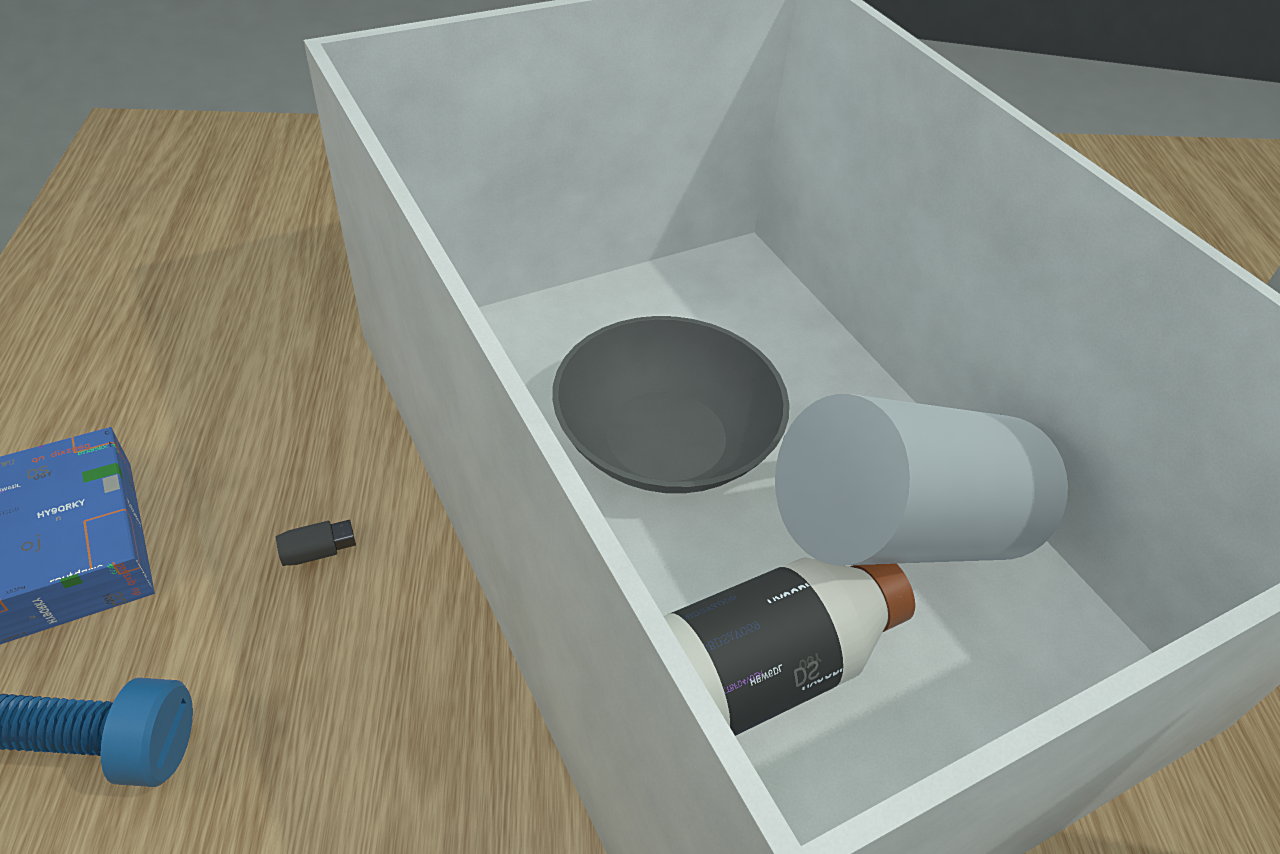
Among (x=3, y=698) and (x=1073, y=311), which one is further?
(x=1073, y=311)

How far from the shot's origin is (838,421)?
1.213 feet

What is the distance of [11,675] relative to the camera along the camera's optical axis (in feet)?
1.271

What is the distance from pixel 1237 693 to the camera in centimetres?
32.8

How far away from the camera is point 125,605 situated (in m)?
0.412

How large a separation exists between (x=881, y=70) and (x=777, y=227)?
13.9 centimetres

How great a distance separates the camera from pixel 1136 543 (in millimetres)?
414

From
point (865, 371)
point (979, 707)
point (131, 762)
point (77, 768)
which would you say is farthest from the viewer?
point (865, 371)

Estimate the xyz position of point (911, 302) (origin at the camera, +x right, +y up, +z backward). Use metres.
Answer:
(0.142, 0.065, -0.499)

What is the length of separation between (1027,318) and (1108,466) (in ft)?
0.241

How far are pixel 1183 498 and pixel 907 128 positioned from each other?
209mm

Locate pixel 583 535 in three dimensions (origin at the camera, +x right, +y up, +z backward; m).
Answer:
(-0.015, -0.028, -0.250)

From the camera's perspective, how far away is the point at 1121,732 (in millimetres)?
259

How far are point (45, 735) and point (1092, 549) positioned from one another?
0.436 meters

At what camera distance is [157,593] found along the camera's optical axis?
1.368 feet

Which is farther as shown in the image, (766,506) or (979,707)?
(766,506)

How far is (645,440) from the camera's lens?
0.486 m

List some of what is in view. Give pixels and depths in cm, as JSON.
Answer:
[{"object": "bottle", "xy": [789, 634], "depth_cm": 36.2}, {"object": "bowl", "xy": [670, 403], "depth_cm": 50.4}]
